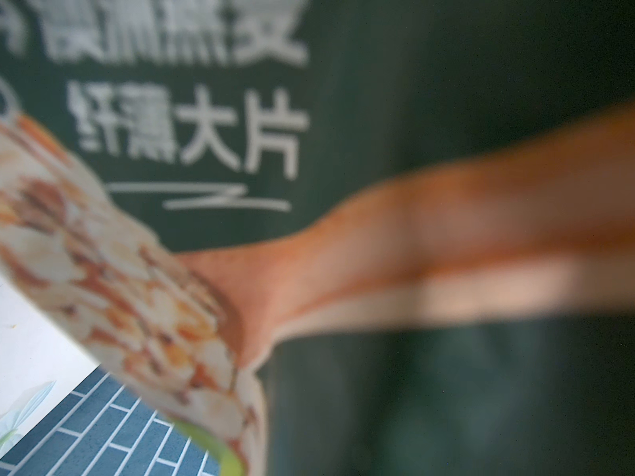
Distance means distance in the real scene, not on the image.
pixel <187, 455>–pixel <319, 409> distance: 0.636 m.
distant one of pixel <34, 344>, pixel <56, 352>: Pixel <56, 352>.
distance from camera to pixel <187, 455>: 0.526 m.
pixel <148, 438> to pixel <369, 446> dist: 0.655 m.
